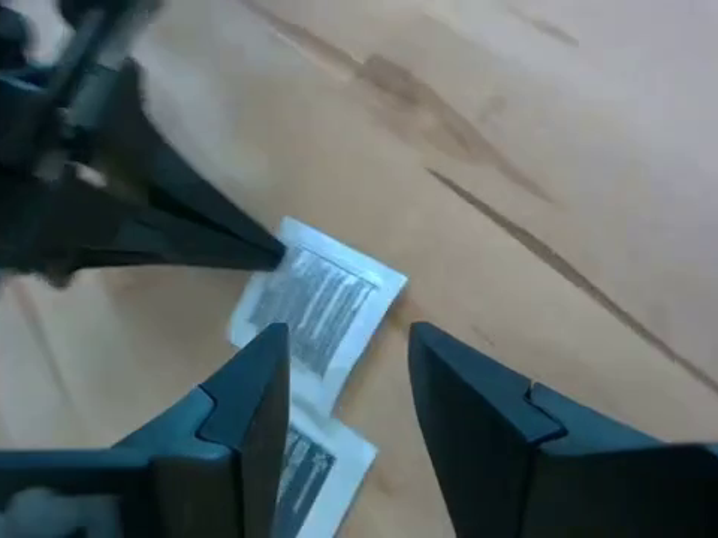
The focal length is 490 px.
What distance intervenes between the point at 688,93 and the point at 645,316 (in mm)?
60

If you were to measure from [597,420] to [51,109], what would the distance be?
0.490 feet

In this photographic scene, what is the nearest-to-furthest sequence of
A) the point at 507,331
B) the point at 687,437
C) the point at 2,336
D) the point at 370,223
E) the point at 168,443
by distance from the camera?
the point at 168,443, the point at 687,437, the point at 507,331, the point at 370,223, the point at 2,336

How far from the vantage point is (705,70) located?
0.13 meters

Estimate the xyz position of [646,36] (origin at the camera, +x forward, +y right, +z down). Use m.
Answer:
(0.143, 0.080, -0.065)

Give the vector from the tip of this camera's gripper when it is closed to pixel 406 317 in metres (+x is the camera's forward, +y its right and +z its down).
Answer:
(0.043, 0.014, -0.003)

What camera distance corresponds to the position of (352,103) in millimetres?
181

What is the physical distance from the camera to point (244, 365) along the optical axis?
81 mm

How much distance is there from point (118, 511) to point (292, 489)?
13.3 cm

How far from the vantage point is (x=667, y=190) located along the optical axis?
132 mm

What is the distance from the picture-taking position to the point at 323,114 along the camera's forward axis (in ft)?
0.61

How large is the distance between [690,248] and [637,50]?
0.06m

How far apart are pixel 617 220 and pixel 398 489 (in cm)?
9.5

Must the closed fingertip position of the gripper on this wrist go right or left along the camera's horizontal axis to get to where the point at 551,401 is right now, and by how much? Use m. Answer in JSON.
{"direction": "right", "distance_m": 0.028}

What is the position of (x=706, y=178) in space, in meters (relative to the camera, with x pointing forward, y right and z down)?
(0.129, 0.086, -0.023)

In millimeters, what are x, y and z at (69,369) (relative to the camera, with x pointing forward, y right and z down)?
(215, -135, 47)

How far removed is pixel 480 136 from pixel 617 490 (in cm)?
12.5

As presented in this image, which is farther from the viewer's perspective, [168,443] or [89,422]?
[89,422]

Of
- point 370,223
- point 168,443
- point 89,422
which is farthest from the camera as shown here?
point 89,422

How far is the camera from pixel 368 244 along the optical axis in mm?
165

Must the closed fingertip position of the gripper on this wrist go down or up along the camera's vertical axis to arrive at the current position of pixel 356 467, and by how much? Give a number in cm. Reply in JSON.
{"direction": "down", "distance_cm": 4.2}

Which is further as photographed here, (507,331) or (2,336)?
(2,336)

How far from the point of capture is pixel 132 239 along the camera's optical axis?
145 mm

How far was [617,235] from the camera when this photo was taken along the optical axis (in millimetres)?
134

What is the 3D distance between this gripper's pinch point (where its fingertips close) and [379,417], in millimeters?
48

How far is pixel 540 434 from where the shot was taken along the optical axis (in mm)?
64
